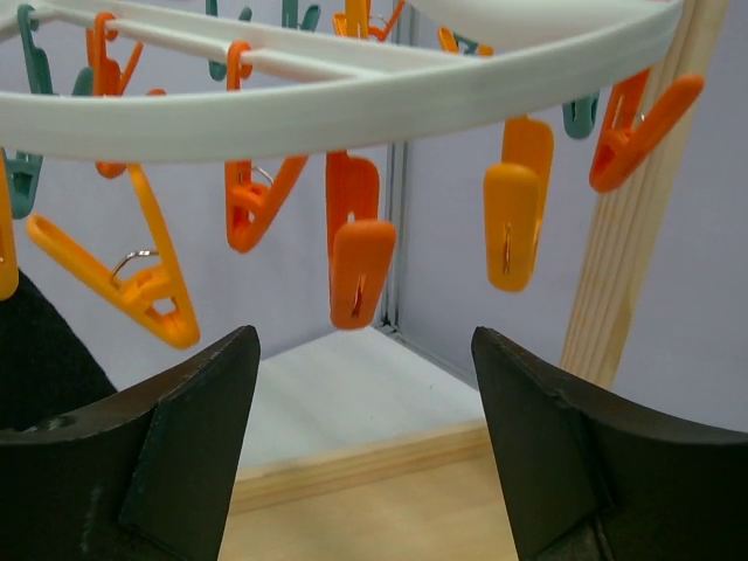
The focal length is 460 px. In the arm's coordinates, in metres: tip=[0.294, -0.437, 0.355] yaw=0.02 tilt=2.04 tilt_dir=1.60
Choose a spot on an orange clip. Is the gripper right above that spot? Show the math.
Orange clip: pixel (624, 145)
Where the gripper would land: (369, 343)
Error right in the image ≈ 0.103 m
Error up in the image ≈ 0.065 m
Image right, in the arm's axes = (cos(yaw), sin(yaw)) = (cos(0.02), sin(0.02)) = (1.000, 0.020)
Image up, in the arm's axes = (-sin(yaw), cos(yaw)) = (-0.020, 1.000)
Move = error right * image right + error up * image up = 0.103 * (1.000, 0.020) + 0.065 * (-0.020, 1.000) = (0.102, 0.067) m
Goal = tip + move = (0.294, -0.437) + (0.102, 0.067) = (0.396, -0.370) m
Length of the move = sqrt(0.102^2 + 0.067^2) = 0.122 m
Lined up (within 0.02 m)? 0.122 >= 0.02, so no
